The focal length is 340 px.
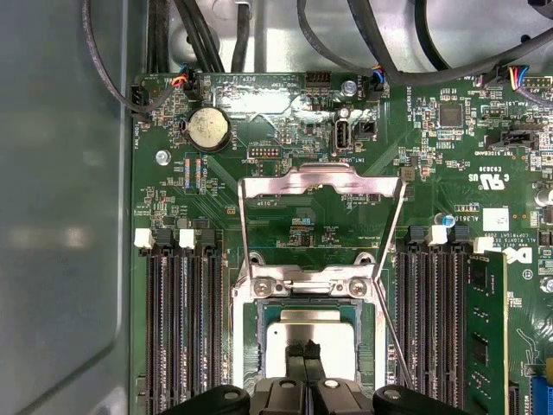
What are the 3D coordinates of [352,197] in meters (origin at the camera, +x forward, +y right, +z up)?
(0.173, 0.039, 0.008)

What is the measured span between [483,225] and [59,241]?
0.190 metres

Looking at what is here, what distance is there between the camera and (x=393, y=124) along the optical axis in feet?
0.569

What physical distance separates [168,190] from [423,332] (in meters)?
0.146

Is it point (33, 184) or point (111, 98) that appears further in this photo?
point (111, 98)

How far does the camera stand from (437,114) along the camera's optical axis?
173 mm

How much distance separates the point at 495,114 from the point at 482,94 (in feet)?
0.040

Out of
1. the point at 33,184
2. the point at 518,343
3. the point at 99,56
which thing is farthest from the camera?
the point at 518,343

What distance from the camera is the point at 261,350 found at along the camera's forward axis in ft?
0.552

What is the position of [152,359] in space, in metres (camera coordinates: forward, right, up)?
(0.170, -0.061, -0.073)

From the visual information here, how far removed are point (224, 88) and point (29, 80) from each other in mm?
88

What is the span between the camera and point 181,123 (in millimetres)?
167

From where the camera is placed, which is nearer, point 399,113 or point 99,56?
point 99,56

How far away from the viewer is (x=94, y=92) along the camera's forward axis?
0.475 ft

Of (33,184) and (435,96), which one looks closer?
(33,184)

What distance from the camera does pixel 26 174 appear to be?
0.349 ft

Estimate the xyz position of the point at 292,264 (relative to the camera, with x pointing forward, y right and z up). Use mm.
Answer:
(172, 9, -26)

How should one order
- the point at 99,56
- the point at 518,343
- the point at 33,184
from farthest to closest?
1. the point at 518,343
2. the point at 99,56
3. the point at 33,184

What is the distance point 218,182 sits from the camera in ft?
0.571

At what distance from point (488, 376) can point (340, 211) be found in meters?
0.097

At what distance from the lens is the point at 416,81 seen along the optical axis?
0.163m

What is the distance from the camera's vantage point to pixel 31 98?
109 mm

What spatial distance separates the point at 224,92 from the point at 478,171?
0.135 meters
